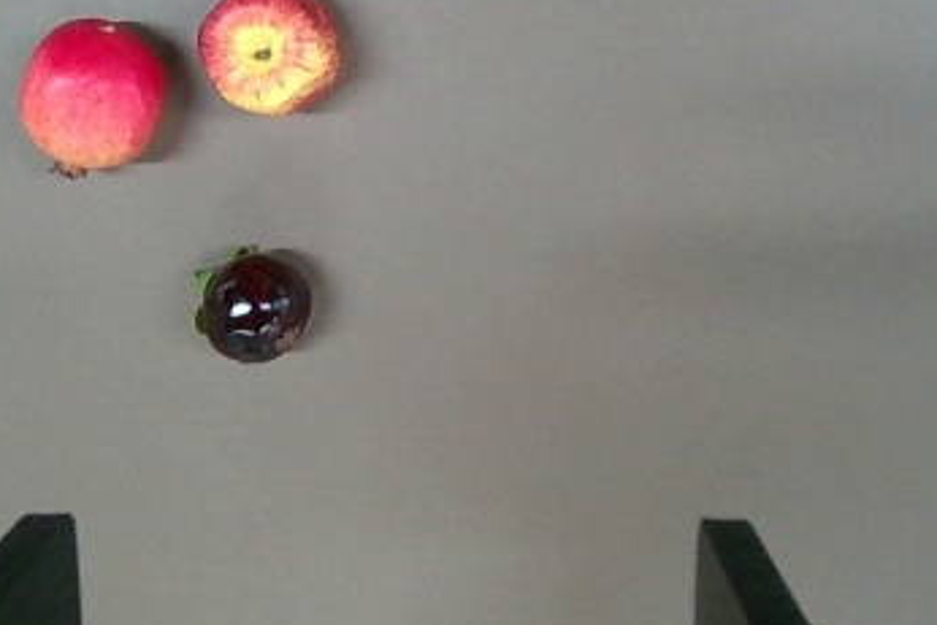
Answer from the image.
Q1. Which direction and how far sideways to align the fingertips with the red-pink fruit @ (98,77)?
A1. Left by 17.0cm

Q2. The dark fruit @ (255,312) sideways from the fingers: how far?
A2. Left by 9.6cm

Q3. The apple @ (266,41) — how much sideways and how much up or down to line up?
A3. Left by 8.4cm / up by 9.8cm

Q4. How far above or below the gripper's pointing line is the red-pink fruit @ (98,77) in the wrist camera image?
A4. Up by 8.0cm

